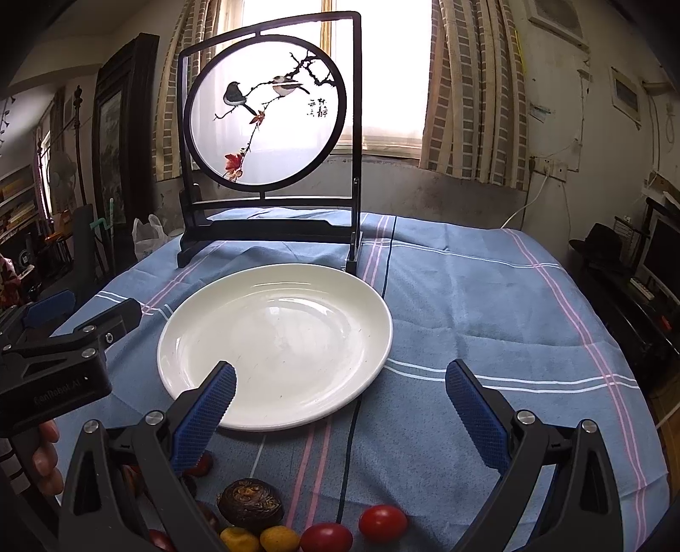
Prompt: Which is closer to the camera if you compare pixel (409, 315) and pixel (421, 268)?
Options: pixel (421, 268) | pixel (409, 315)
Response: pixel (409, 315)

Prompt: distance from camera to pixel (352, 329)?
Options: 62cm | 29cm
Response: 29cm

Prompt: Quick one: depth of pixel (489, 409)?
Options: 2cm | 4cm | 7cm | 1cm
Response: 7cm

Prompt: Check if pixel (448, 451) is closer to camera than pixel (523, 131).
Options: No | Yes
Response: Yes

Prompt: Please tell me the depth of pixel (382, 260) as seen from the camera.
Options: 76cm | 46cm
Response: 46cm

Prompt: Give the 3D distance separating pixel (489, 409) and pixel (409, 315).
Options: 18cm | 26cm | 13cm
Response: 26cm

